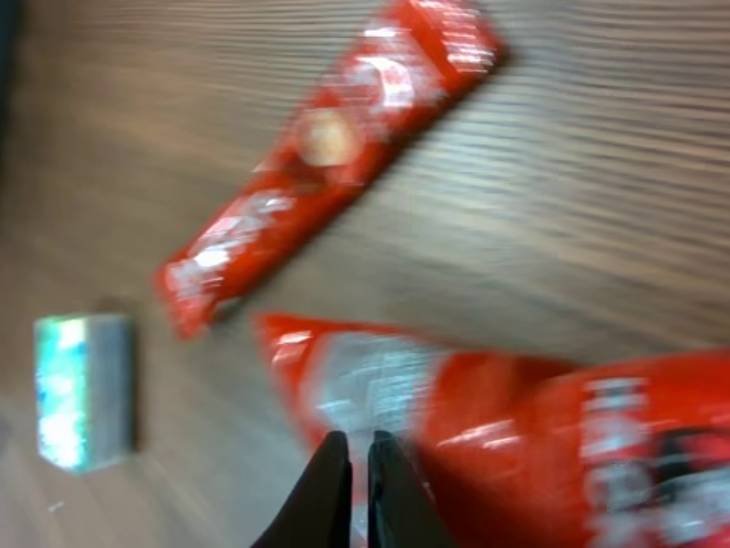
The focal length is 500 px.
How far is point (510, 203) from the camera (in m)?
0.127
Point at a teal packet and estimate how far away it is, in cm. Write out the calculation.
Location: (84, 349)
Opposite edges: (84, 315), (84, 472)
Apparent size = 472 - 315 = 157 px
Actual size: about 7.4 cm
Distance = focal length * actual size / apparent size = 500 * 7.4 / 157 = 23.6 cm
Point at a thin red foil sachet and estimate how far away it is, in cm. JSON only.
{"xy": [426, 52], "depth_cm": 13.2}
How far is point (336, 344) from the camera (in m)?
0.126
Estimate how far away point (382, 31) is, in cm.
13.9
